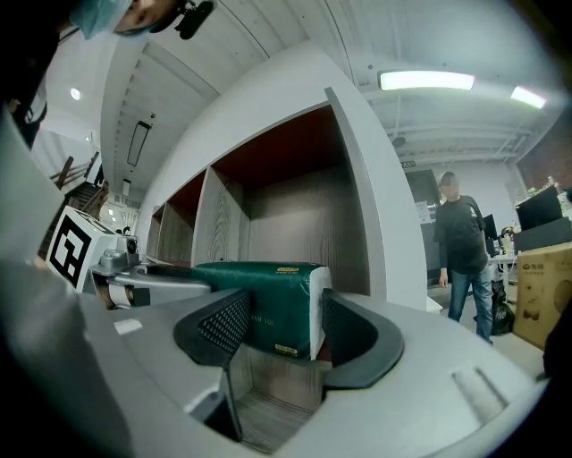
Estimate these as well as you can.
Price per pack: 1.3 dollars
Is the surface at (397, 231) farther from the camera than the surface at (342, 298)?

Yes

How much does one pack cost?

One pack costs 1.3 dollars.

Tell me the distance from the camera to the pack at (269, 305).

Approx. 8.9 cm

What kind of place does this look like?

It looks like an indoor office or lab with a white ceiling and bright lights.

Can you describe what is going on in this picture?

A gripper with two dark, textured fingers is holding a green pack in front of an open shelving unit. A person stands off to the right near some desks and a cardboard box, and part of another person's masked face shows at the top left. Bright ceiling lights hang above the room.

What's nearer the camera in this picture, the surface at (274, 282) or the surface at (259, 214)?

The surface at (274, 282)

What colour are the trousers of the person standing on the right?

They are blue.

